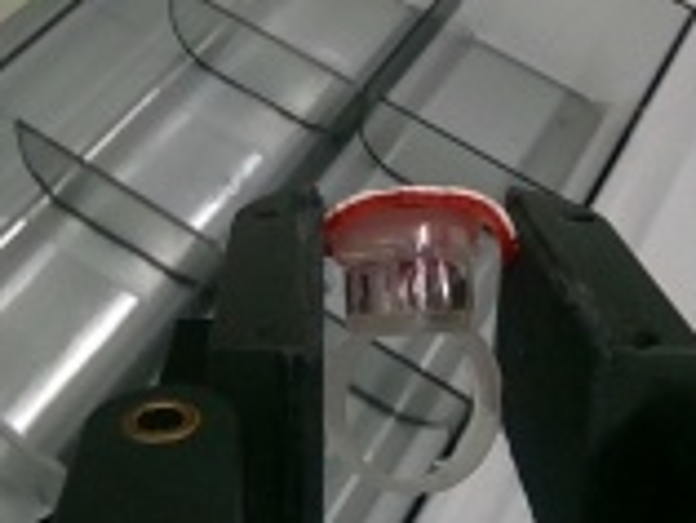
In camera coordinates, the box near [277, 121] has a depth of ten inches.
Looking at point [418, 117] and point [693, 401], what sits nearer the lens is point [693, 401].
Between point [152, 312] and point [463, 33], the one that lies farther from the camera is point [463, 33].
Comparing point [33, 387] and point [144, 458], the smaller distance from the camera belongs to point [144, 458].
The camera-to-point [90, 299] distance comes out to nine inches.
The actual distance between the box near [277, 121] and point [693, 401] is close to eight inches.
